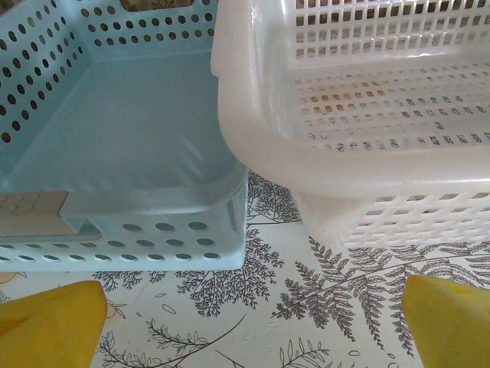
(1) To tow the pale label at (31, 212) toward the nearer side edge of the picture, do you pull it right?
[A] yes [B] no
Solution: B
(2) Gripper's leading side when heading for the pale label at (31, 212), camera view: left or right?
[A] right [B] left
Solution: B
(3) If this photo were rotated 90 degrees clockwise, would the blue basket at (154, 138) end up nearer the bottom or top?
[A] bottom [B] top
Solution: B
